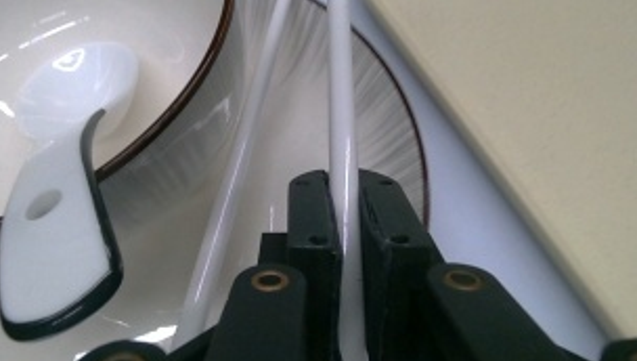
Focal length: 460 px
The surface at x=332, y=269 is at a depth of 7.7 cm.
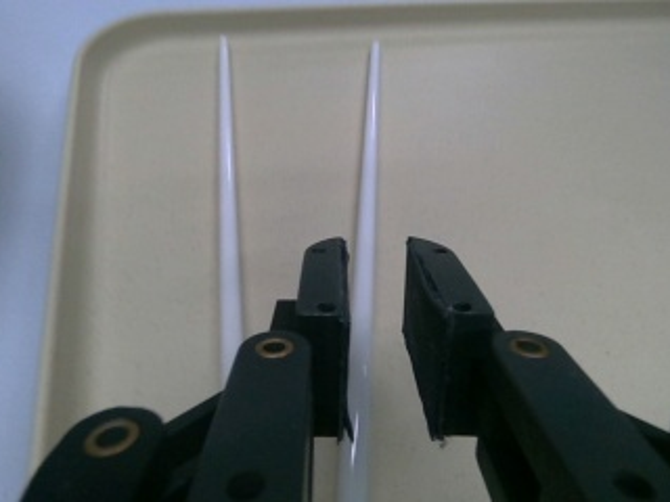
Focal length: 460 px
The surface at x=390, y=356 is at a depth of 12.6 cm.
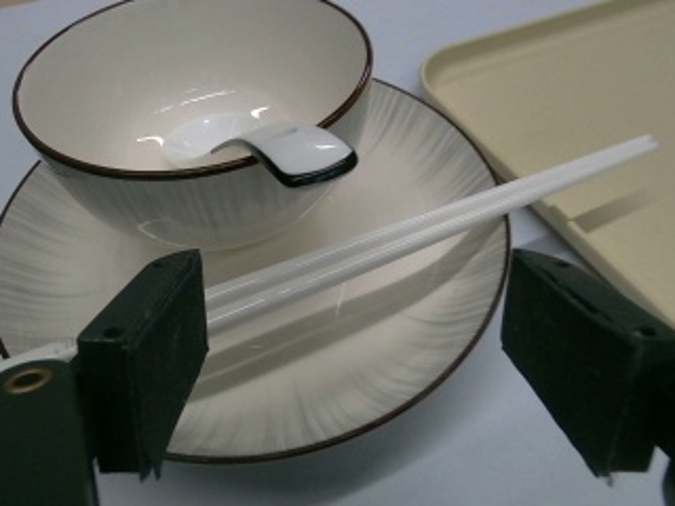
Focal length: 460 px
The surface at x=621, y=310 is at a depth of 7.4 cm.
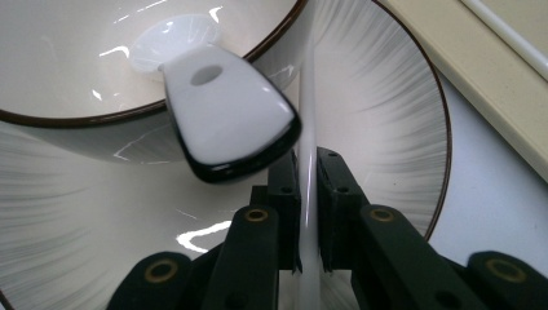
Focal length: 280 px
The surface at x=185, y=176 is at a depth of 12.6 cm.
